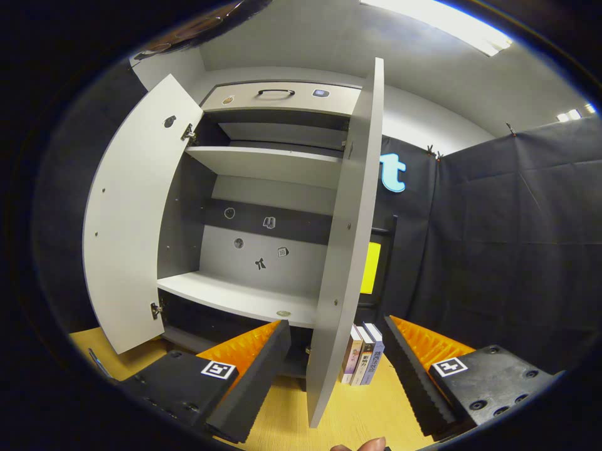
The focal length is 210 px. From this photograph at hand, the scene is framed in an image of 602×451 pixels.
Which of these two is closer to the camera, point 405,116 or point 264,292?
point 264,292

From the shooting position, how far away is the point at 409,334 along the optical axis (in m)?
0.096

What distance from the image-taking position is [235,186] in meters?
0.770

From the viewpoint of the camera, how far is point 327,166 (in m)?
0.518

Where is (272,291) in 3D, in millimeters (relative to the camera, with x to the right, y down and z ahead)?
(-107, 263, 674)

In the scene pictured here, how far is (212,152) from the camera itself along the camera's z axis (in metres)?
0.514

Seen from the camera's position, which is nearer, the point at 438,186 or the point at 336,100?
the point at 336,100

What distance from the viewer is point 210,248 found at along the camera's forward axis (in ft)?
2.472

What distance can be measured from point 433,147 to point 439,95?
143.9cm

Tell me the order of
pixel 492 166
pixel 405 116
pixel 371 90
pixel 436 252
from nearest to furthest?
1. pixel 371 90
2. pixel 492 166
3. pixel 436 252
4. pixel 405 116

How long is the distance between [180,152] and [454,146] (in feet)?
7.361

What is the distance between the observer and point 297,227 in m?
0.748

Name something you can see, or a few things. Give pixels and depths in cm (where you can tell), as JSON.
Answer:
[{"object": "table", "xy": [356, 419]}, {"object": "cabinet shelves", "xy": [243, 297], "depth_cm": 54.7}]

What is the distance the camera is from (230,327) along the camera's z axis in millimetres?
678

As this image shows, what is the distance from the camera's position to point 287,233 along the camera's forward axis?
74.8cm

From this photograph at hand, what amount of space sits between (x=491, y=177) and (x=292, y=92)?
0.989 meters

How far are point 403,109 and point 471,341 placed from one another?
7.200ft

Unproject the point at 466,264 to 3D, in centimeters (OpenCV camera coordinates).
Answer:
(78.3, 21.3, 70.4)
